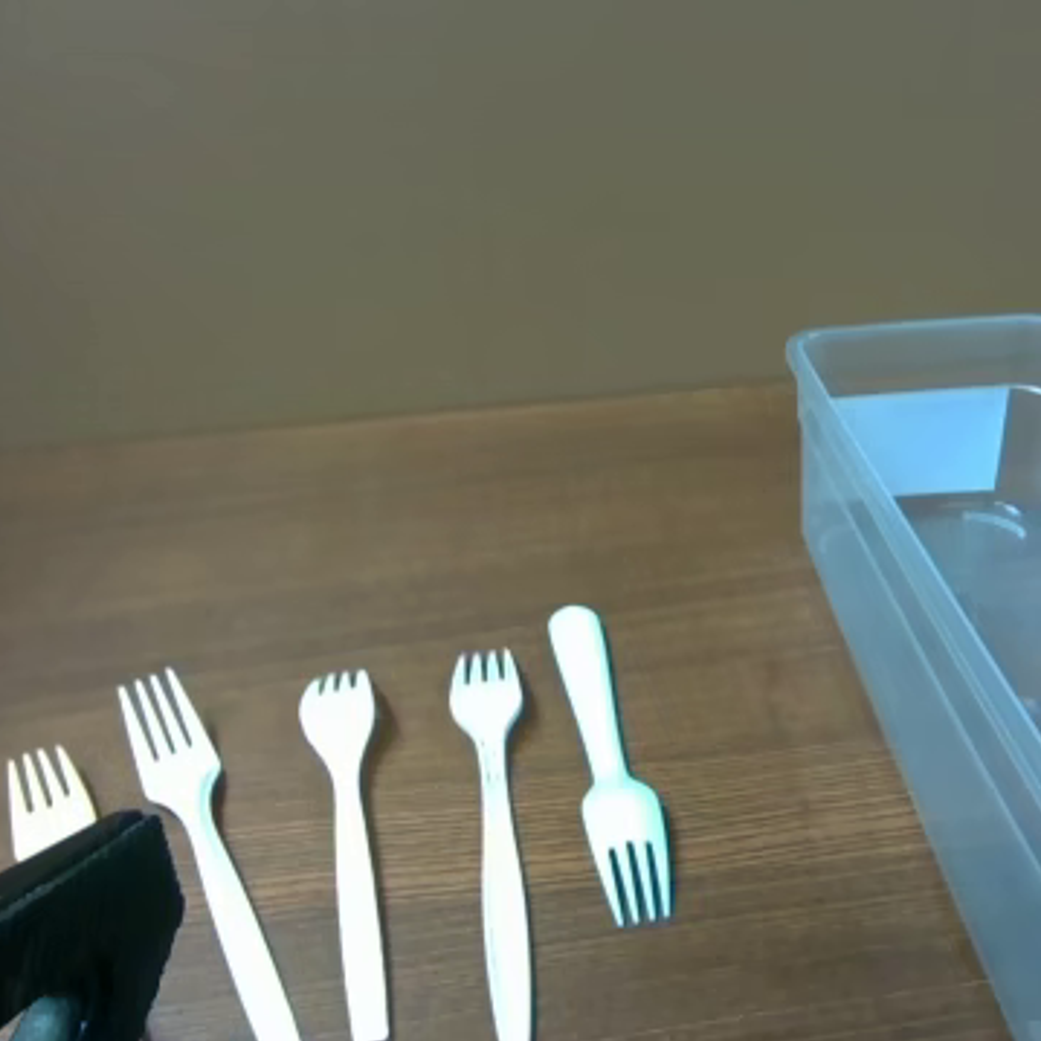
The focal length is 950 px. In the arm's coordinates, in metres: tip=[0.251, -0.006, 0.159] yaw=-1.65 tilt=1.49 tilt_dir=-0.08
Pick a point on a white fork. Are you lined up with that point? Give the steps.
White fork: at (175, 755)
Going straight down, the gripper lands: below the picture
Gap right in the picture ≈ -0.180 m
Gap up in the picture ≈ 0.196 m
Picture right, in the arm's axes = (cos(yaw), sin(yaw)) = (cos(-1.65), sin(-1.65)) = (-0.079, -0.997)
Picture up, in the arm's axes = (-sin(yaw), cos(yaw)) = (0.997, -0.079)
Move = gap right * picture right + gap up * picture up = -0.180 * (-0.079, -0.997) + 0.196 * (0.997, -0.079) = (0.210, 0.164) m
Target = tip + move = (0.251, -0.006) + (0.210, 0.164) = (0.461, 0.158) m
Distance to move = sqrt(0.210^2 + 0.164^2) = 0.266 m
Lined up (within 0.02 m)? 0.266 >= 0.02, so no
